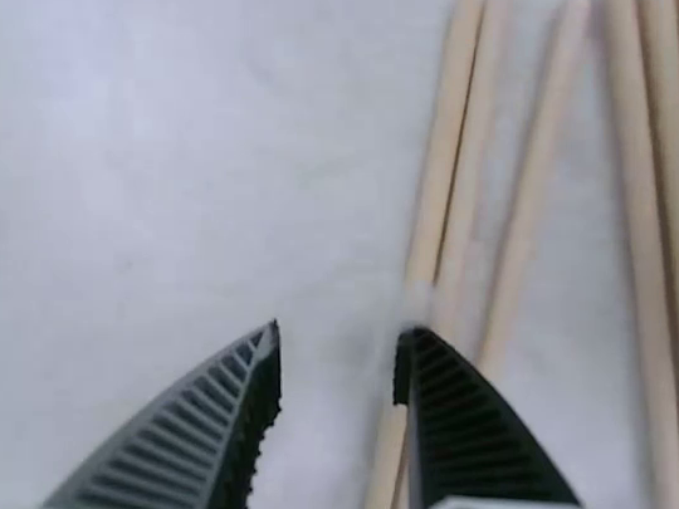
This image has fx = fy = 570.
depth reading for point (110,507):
84 mm
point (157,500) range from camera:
85 mm
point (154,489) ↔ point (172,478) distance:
3 mm
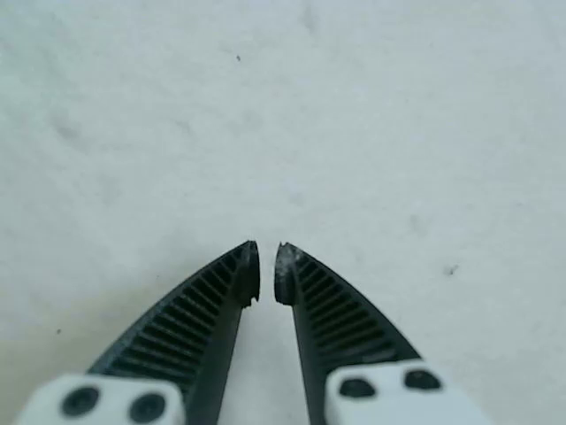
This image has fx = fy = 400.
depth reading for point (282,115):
151 mm
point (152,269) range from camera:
134 mm
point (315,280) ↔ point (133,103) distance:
90 mm
